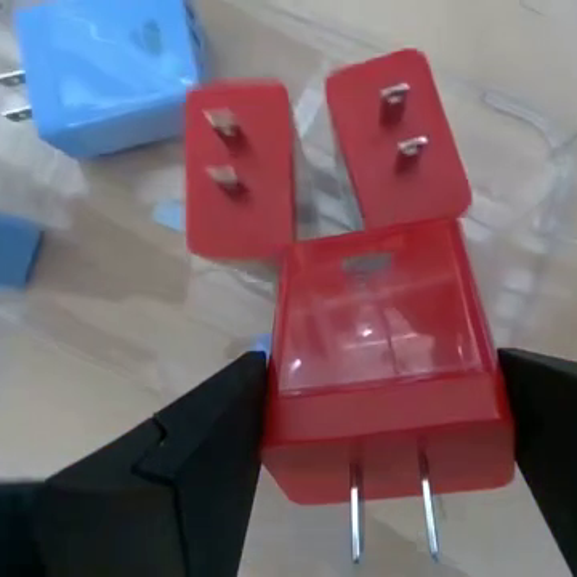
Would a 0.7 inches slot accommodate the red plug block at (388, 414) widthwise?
No.
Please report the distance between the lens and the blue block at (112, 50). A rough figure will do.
7 inches.
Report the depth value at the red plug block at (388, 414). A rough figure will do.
4 inches.
